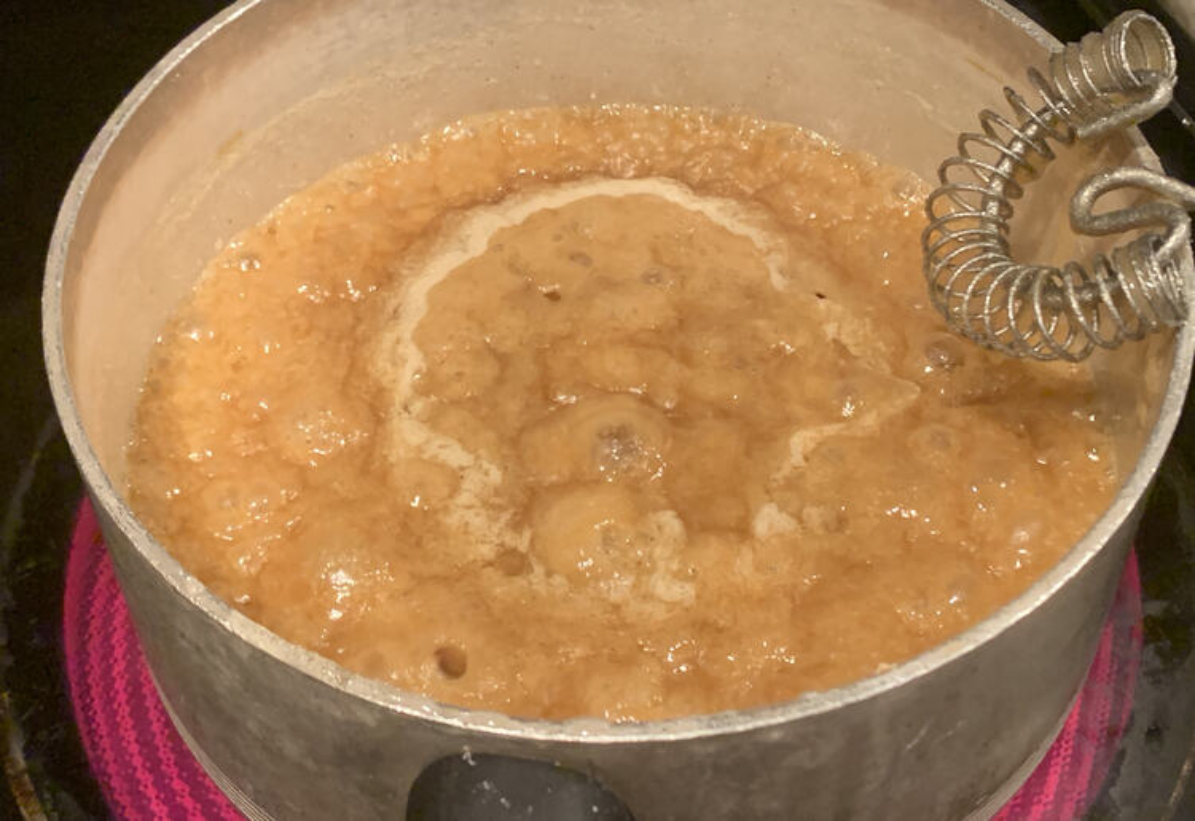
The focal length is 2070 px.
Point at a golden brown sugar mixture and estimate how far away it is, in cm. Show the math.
Position in the image: (607, 418)
Edges: (145, 394), (1109, 450)
Size in pixels = √((1109 − 145)² + (450 − 394)²) = 966 px
Real size ≈ 16.5 cm
Distance from the camera = focal length × real size / size in pixels = 2070 × 16.5 / 966 = 35.4 cm
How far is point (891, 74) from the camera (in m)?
0.38
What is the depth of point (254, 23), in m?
0.36
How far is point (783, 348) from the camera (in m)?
0.36
